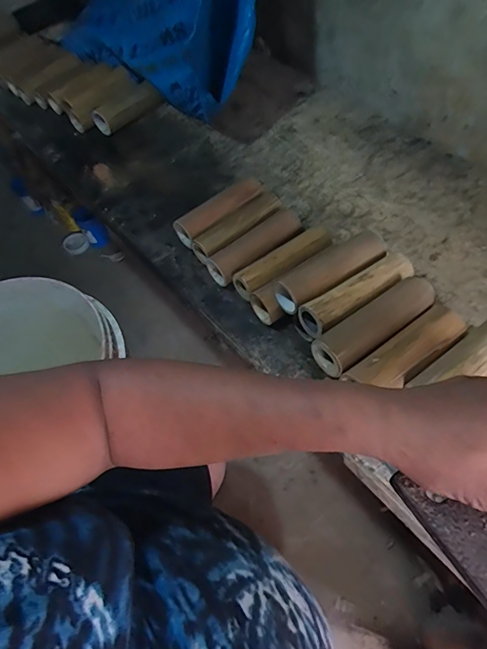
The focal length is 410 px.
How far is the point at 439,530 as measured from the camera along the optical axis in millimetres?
284

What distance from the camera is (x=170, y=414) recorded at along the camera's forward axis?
311 mm

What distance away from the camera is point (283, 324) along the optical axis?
2.189 feet

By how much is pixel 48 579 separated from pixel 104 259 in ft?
4.518

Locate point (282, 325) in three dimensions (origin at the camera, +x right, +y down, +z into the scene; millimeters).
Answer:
(63, 2, 667)

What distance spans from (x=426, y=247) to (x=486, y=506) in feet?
1.958

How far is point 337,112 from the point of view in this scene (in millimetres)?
1010

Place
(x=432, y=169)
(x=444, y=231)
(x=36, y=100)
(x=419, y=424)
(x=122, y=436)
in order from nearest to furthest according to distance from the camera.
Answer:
(x=419, y=424)
(x=122, y=436)
(x=444, y=231)
(x=432, y=169)
(x=36, y=100)

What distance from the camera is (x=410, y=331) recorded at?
53.5 centimetres

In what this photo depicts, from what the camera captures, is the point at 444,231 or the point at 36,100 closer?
the point at 444,231

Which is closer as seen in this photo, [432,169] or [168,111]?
[432,169]

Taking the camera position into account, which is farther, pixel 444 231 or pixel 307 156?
pixel 307 156

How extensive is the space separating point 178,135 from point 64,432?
84.7 cm

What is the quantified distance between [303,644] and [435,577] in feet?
1.928

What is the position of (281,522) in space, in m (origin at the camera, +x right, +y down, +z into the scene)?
(0.092, 0.481, 1.010)

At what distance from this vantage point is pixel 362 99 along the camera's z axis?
1.053m

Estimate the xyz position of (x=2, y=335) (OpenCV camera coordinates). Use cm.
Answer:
(-49.1, 2.3, 84.7)

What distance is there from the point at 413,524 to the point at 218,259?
1.574ft

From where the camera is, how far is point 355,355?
524 mm

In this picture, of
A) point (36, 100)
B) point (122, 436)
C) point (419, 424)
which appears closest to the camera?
point (419, 424)

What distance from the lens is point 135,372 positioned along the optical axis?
324 mm

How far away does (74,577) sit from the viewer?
0.242 metres

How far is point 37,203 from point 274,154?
40.99 inches
